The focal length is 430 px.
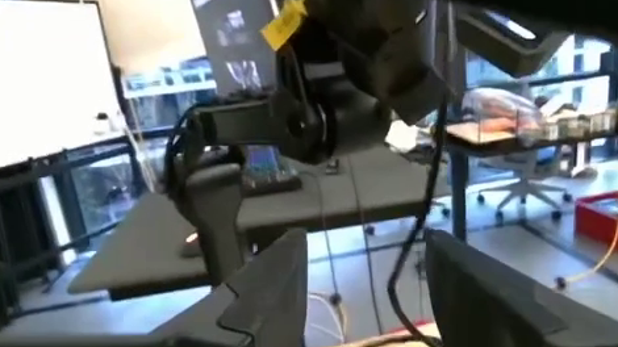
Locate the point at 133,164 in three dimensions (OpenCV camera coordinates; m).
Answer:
(-1.223, -0.060, 3.022)

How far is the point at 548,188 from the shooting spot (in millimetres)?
3132

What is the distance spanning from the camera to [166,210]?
1169 millimetres

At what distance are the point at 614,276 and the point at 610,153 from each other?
1.925 meters

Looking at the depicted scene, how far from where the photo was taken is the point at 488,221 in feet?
9.740

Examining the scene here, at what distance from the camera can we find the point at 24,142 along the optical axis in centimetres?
240.7

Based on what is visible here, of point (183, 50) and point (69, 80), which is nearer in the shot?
point (69, 80)

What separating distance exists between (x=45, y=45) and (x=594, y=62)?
4120mm

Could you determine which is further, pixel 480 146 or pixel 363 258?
pixel 363 258

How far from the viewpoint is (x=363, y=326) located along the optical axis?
203.9 cm

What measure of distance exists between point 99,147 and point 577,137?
276.6 centimetres

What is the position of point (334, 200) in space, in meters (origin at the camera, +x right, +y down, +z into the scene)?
(0.055, 0.056, 0.888)

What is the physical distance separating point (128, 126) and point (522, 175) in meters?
2.810

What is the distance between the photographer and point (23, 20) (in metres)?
2.358

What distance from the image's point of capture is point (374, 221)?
2.821ft

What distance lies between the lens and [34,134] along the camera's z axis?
244.9 centimetres

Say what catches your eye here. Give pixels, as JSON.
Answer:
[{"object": "thin cord", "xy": [324, 218]}]

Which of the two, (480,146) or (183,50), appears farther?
(183,50)
